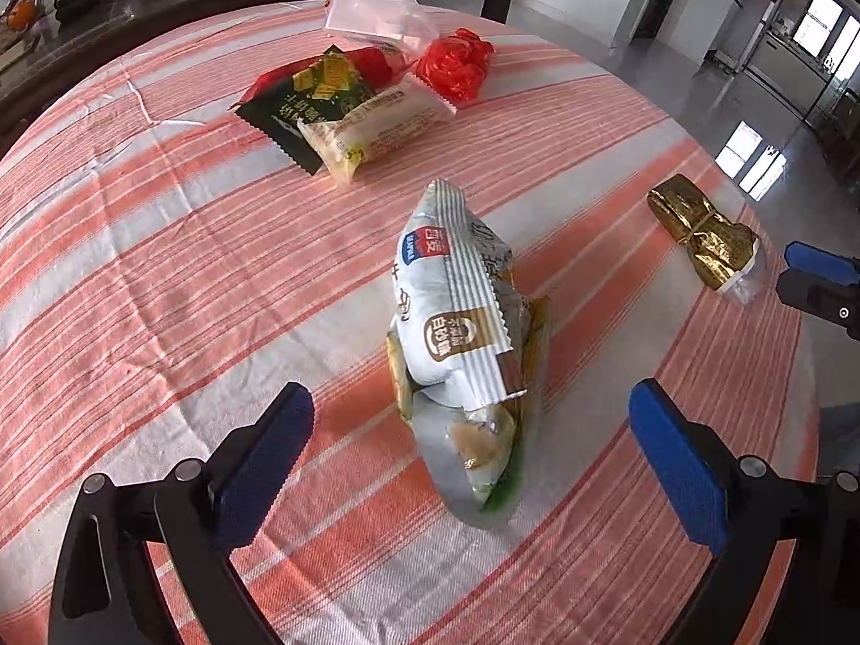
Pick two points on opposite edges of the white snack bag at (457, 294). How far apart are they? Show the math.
Physical span ~ 2.6 cm
Edges: (397, 312), (492, 284)
Apparent span = sqrt((492 - 397)**2 + (312 - 284)**2) = 99 px
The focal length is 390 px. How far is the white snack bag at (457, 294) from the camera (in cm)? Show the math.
Distance from the camera = focal length * physical span / apparent span = 390 * 2.6 / 99 = 10.2 cm
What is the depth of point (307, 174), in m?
0.18
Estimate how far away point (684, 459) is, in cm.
7.5
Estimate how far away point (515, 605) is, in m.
0.09
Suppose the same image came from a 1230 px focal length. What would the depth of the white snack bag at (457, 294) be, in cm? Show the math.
Distance from the camera = focal length * physical span / apparent span = 1230 * 2.6 / 99 = 32.3 cm
